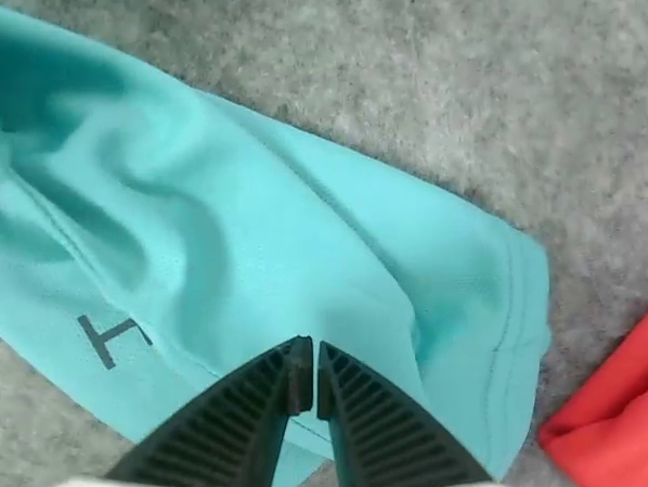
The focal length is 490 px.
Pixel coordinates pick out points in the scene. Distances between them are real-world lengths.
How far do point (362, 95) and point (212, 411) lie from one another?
104mm

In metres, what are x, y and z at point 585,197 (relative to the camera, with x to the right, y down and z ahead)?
(0.091, -0.016, 0.168)

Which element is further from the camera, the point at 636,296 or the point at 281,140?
the point at 636,296

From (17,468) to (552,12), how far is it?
22.9 centimetres

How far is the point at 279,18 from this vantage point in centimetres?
14.6

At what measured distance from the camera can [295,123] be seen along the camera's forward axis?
15.2cm

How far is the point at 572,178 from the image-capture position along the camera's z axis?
0.17 m

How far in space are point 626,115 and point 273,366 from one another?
0.475ft

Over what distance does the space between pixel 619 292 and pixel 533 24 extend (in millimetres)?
100

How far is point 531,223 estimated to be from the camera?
16.8 cm

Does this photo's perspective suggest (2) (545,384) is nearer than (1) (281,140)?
No

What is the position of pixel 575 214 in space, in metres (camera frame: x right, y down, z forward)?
(0.088, -0.010, 0.169)

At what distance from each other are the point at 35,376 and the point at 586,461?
187 mm

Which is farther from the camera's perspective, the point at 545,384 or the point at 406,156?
the point at 545,384

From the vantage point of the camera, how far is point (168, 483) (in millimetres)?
79

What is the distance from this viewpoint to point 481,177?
163 mm

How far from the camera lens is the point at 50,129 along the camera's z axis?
131mm

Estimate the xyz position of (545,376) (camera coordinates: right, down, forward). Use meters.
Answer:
(0.082, 0.050, 0.180)

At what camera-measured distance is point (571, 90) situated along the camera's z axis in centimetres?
16.0

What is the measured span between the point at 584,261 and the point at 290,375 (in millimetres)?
121

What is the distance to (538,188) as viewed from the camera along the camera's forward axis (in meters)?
0.17
